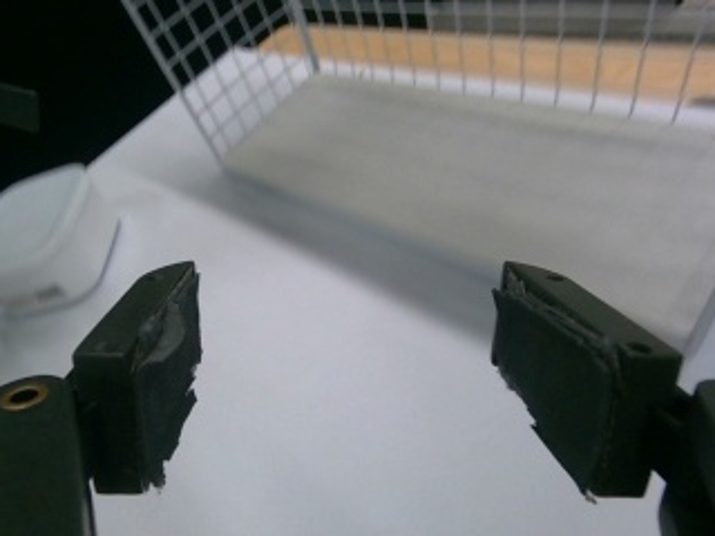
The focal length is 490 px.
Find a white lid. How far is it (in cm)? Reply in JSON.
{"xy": [39, 240], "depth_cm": 39.6}
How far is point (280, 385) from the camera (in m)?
0.309
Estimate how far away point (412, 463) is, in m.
0.254
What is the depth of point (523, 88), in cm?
37.4
